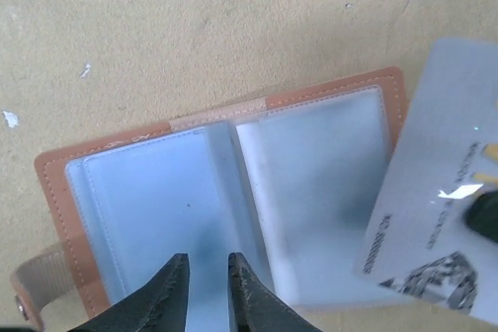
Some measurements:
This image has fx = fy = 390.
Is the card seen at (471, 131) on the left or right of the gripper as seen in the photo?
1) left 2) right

2)

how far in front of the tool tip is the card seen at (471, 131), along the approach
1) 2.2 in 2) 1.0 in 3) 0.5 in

3)

